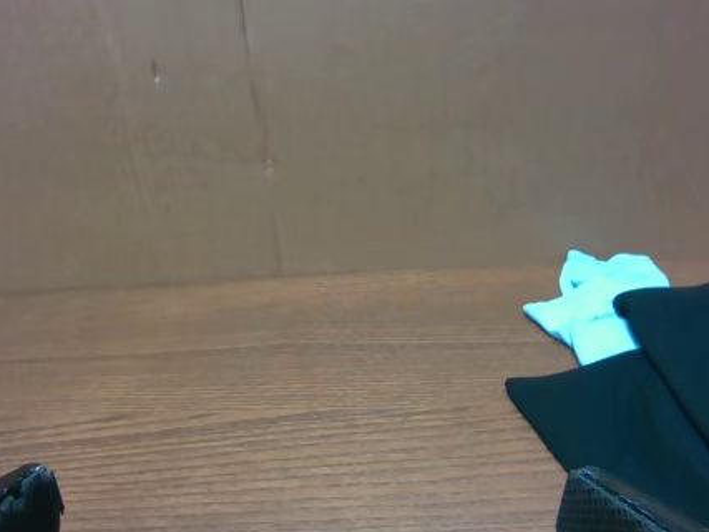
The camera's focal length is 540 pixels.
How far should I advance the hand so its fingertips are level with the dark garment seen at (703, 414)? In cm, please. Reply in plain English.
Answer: Along the gripper's pointing direction, the dark garment seen at (703, 414) lies ahead of the fingertips by 20.2 cm.
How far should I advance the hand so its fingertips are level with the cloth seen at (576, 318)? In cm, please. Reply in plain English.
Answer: Along the gripper's pointing direction, the cloth seen at (576, 318) lies ahead of the fingertips by 34.7 cm.
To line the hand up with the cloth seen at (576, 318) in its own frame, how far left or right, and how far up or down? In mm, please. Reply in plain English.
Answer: To line the gripper up with the cloth seen at (576, 318) in its own frame, it should move 230 mm right and 139 mm down.
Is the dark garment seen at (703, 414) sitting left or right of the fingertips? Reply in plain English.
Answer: To center on the dark garment seen at (703, 414), the arm must translate right.
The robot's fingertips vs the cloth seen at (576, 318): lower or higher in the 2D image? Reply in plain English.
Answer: The robot's fingertips are lower in the 2D image.
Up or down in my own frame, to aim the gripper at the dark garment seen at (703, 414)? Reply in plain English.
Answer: In the gripper's frame, the vertical direction toward the dark garment seen at (703, 414) is down.
